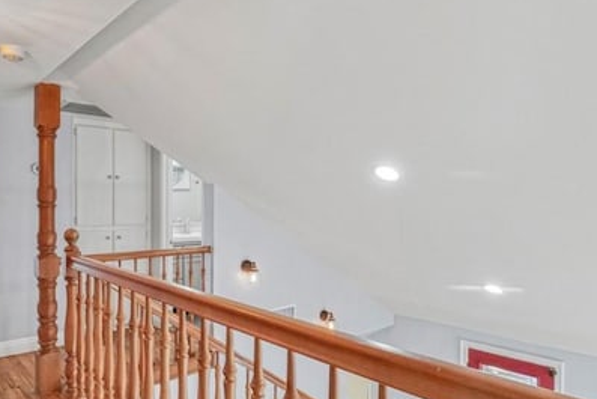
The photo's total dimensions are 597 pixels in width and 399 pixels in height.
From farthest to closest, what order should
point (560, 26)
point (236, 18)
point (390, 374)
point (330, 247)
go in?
point (330, 247), point (236, 18), point (560, 26), point (390, 374)

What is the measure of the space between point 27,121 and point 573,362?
5.14 metres

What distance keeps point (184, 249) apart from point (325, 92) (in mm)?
2464

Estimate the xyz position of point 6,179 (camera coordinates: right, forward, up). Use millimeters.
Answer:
(-2356, 3675, 157)

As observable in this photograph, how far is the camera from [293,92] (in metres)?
2.28

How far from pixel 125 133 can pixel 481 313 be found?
3.81 m

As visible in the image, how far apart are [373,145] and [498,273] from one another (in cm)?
145

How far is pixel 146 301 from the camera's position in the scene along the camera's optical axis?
151 cm

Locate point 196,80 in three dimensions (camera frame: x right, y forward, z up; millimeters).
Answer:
(-567, 2531, 658)

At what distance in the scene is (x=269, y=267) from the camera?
4.70 meters

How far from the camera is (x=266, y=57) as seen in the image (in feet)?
6.96

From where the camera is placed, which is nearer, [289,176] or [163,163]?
[289,176]

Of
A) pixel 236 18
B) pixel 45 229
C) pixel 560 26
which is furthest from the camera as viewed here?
pixel 45 229

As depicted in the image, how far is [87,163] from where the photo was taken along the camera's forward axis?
436cm

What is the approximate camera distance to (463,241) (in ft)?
9.66

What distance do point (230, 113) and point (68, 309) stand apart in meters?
1.36

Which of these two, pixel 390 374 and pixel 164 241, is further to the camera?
pixel 164 241

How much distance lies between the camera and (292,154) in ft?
9.36

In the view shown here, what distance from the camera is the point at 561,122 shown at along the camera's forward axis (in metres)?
1.81

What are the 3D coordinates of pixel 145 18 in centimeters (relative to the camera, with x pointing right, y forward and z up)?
(-72, 216, 85)

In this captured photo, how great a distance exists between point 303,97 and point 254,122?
50 cm

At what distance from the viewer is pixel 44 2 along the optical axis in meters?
1.84

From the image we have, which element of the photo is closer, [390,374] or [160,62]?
[390,374]
